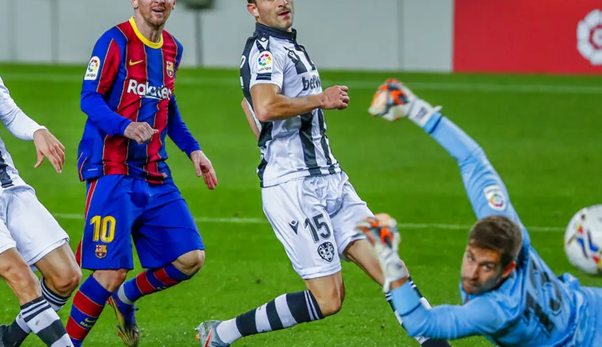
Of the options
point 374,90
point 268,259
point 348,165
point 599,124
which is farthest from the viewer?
point 374,90

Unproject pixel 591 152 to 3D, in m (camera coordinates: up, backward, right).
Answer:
(0.26, -29.24, 3.58)

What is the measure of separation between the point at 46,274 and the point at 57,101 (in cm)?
2527

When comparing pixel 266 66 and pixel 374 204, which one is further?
pixel 374 204

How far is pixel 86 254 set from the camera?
520 inches

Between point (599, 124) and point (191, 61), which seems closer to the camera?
point (599, 124)

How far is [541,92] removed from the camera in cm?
3944

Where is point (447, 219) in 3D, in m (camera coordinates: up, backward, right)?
(-0.43, -22.30, 1.38)

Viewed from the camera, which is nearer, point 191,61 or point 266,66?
point 266,66

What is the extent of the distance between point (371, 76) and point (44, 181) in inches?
766

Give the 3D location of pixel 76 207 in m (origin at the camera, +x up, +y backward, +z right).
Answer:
(-0.34, -23.60, -2.24)

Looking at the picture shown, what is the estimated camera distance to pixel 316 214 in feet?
41.4

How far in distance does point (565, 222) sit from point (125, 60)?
9219 mm

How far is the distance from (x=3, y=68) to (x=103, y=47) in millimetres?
34940

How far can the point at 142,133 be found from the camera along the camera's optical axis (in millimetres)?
12615

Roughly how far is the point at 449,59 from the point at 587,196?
911 inches

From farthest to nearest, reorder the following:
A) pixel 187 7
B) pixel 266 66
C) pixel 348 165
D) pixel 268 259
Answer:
1. pixel 187 7
2. pixel 348 165
3. pixel 268 259
4. pixel 266 66

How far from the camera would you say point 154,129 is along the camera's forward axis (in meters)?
12.9

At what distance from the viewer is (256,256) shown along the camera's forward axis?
64.2ft

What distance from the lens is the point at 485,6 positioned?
146ft

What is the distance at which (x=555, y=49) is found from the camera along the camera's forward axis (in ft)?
144

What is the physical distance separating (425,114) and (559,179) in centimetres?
1605

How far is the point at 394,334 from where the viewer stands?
15054 millimetres
